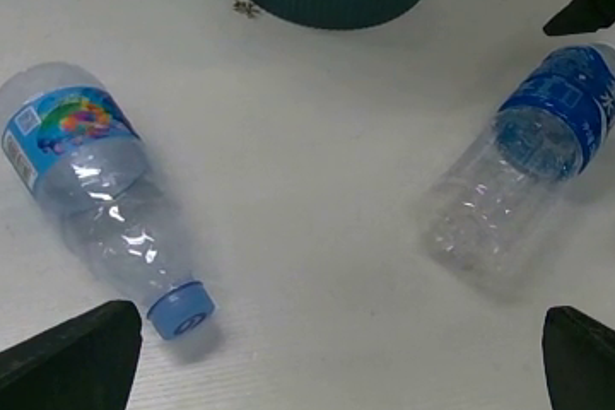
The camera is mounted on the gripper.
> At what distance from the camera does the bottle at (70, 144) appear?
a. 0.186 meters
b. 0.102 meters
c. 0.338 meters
c. 0.338 meters
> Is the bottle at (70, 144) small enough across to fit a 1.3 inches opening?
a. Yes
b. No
b. No
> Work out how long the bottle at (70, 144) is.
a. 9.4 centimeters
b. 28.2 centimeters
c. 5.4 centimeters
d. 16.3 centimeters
d. 16.3 centimeters
